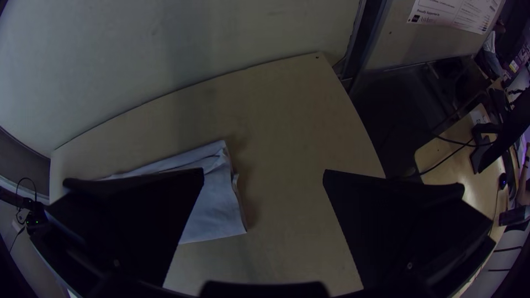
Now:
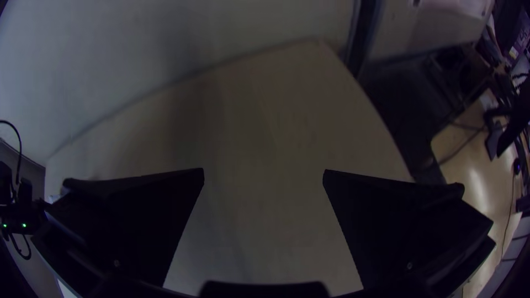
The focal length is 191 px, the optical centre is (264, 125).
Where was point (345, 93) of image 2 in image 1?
[338, 108]
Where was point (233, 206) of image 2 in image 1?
[235, 203]
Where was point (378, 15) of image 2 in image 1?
[376, 31]
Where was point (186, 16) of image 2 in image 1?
[195, 29]
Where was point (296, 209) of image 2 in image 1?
[288, 208]
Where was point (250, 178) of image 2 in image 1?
[250, 180]
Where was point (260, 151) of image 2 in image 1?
[260, 157]
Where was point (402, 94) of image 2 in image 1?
[397, 98]
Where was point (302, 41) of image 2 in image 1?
[302, 53]
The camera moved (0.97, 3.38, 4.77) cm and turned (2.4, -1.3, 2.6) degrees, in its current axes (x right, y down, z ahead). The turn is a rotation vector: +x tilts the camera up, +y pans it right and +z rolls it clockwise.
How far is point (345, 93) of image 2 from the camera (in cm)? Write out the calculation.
In image 1: (338, 108)
Lens distortion: too large to triangulate
Estimated depth: about 34.6 cm
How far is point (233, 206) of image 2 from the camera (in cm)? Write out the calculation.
In image 1: (235, 203)
Lens distortion: too large to triangulate
Estimated depth: about 27.8 cm
